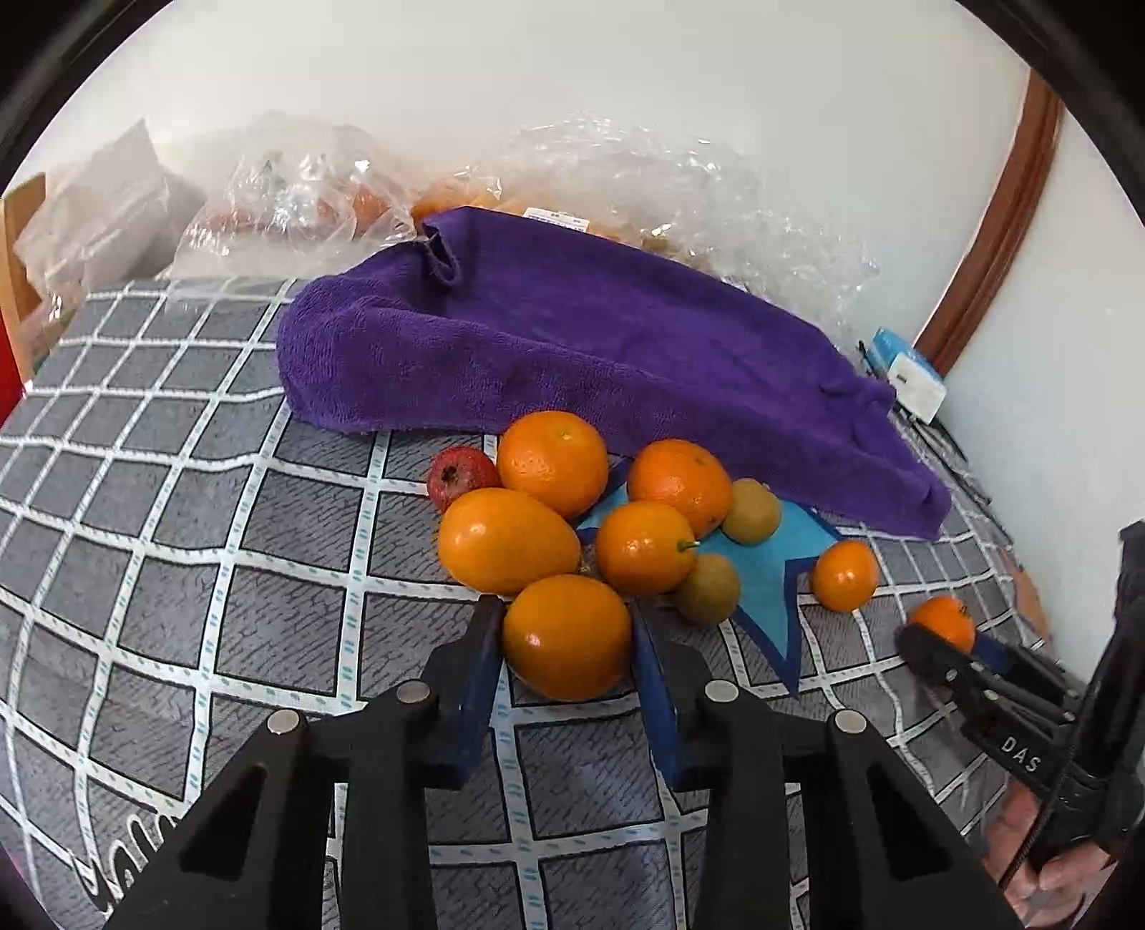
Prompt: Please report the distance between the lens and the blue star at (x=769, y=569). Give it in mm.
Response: 172 millimetres

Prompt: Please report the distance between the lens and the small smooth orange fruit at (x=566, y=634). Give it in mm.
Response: 99 millimetres

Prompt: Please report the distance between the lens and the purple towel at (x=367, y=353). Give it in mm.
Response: 136 millimetres

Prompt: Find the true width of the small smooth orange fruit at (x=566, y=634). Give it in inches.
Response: 1.2 inches

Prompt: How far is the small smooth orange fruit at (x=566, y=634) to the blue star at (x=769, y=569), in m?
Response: 0.113 metres

